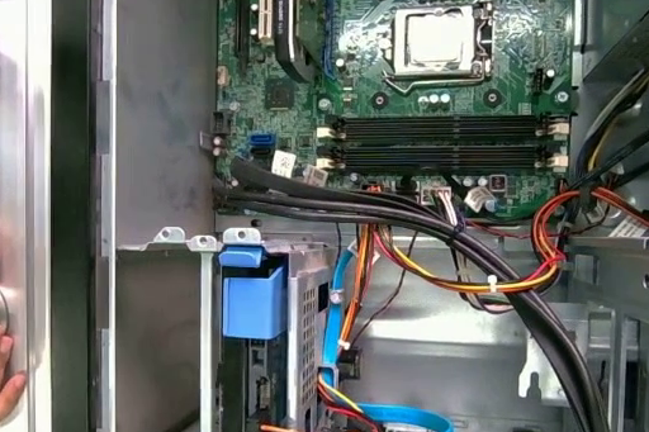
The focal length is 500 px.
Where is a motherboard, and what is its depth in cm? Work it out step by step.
Pixel: (403, 69)
Edges: (219, 77), (571, 80)
Size in pixels = √((571 - 219)² + (80 - 77)²) = 352 px
Physical size ≈ 24.4 cm
Depth = focal length × physical size / size in pixels = 500 × 24.4 / 352 = 34.7 cm
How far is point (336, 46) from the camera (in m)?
0.355
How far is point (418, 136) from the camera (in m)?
0.341
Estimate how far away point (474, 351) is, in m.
0.361
